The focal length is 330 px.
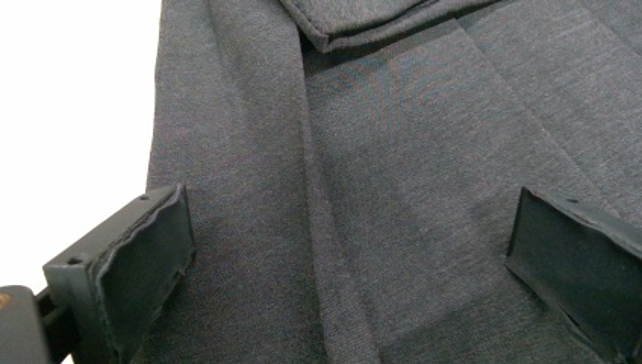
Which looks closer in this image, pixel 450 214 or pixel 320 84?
pixel 450 214

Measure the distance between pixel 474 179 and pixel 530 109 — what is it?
0.034 metres

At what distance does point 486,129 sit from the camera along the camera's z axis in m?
0.105

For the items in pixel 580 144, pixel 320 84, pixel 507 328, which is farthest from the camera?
pixel 320 84

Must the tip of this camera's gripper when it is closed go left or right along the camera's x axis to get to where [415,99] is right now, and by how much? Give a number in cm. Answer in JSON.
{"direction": "right", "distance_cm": 2.4}

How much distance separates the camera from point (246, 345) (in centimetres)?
8.6

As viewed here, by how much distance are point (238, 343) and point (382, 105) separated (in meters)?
0.088

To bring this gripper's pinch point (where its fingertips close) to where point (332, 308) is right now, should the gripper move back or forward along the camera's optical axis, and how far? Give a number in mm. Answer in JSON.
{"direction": "back", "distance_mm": 26}

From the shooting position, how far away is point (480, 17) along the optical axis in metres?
0.134

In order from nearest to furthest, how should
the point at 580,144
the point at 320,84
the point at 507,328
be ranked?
the point at 507,328, the point at 580,144, the point at 320,84

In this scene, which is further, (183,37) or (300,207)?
(183,37)

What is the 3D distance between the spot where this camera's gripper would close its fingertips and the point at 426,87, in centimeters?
5.0

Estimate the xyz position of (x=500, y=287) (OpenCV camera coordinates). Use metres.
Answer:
(0.047, 0.027, 0.086)

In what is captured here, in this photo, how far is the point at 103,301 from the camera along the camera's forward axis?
5.9cm

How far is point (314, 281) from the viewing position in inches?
3.62

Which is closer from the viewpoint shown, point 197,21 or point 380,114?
point 380,114

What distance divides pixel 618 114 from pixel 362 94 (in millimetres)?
92

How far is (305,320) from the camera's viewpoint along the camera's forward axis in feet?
0.290

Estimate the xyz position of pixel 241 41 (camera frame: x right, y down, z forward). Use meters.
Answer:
(-0.032, -0.057, 0.132)

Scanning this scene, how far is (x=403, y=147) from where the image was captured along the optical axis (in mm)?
107

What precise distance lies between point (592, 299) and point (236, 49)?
13.5 centimetres

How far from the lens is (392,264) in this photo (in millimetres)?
92

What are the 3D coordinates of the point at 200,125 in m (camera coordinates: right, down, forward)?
(-0.043, -0.020, 0.116)

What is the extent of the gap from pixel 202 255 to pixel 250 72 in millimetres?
70

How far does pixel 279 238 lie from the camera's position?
3.81 inches

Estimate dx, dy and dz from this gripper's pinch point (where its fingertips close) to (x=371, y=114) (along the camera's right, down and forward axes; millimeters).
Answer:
(8, -31, 2)
